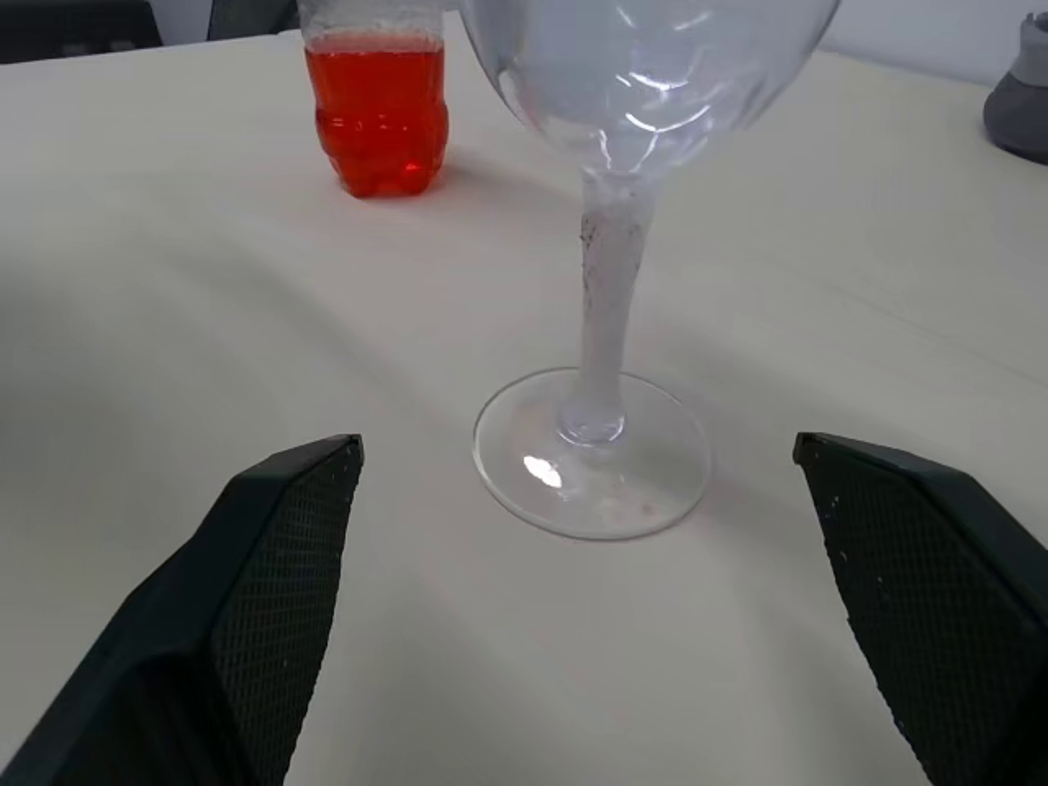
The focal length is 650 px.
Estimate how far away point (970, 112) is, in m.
0.439
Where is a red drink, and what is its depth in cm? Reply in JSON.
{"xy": [377, 82], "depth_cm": 29.0}
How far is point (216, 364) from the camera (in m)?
0.215
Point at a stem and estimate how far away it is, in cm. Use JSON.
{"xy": [619, 203], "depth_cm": 13.0}
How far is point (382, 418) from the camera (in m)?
0.198
